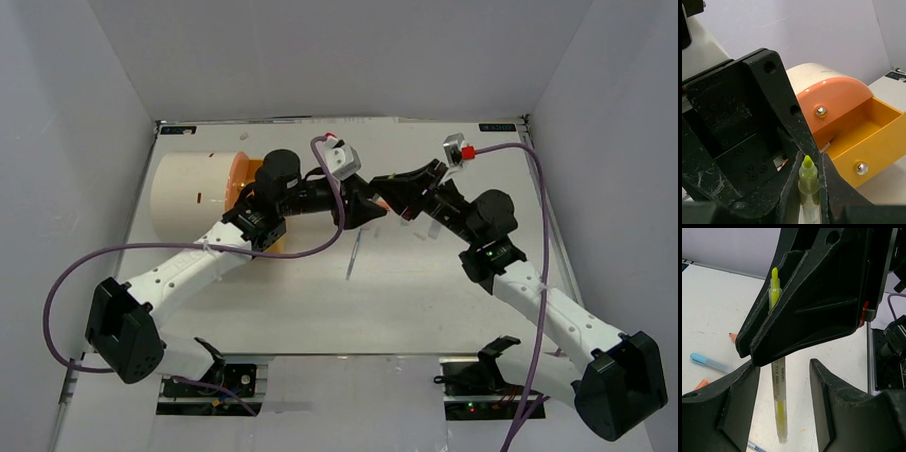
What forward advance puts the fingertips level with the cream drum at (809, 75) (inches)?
about 12.4 inches

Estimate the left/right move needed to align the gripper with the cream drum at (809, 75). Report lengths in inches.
left 0.8 inches

